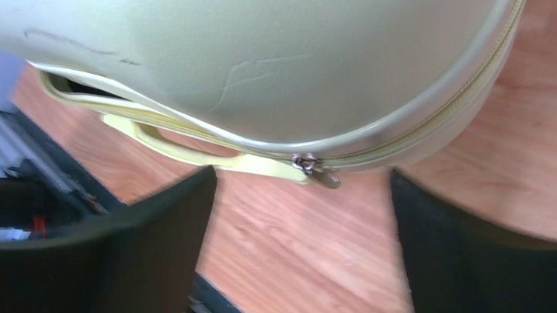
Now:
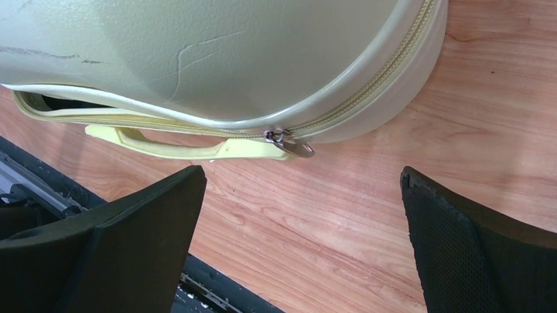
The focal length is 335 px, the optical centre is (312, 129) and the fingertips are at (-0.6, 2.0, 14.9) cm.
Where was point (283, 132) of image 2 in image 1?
[314, 160]
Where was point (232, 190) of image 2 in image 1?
[239, 202]
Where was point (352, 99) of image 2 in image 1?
[395, 139]
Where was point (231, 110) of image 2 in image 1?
[267, 132]
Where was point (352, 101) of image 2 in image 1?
[394, 140]
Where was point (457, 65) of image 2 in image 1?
[500, 112]
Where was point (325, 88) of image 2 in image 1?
[373, 124]
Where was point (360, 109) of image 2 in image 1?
[400, 150]
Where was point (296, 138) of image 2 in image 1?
[325, 167]
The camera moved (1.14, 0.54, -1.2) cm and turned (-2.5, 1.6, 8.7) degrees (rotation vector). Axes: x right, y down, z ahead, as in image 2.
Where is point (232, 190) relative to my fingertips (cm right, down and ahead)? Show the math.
In image 1: (239, 202)
Lens distortion: small
Without the rotation = (239, 202) rotated by (2.5, -1.6, -8.7) degrees = (241, 198)
Disparity in x = 241 - 232 = 9 px, too small to triangulate
Estimated depth ≈ 32.3 cm
Right of the camera = (x - centre x) · depth / focal length = (232 - 312) · 32.3 / 335 = -7.7 cm
Down from the camera = (y - centre y) · depth / focal length = (190 - 129) · 32.3 / 335 = 5.9 cm
Offset = (right, down, depth) - fingertips = (-7.7, 5.9, 32.3) - (-0.6, 2.0, 14.9) = (-7.1, 3.9, 17.4) cm
Between the fingers? no
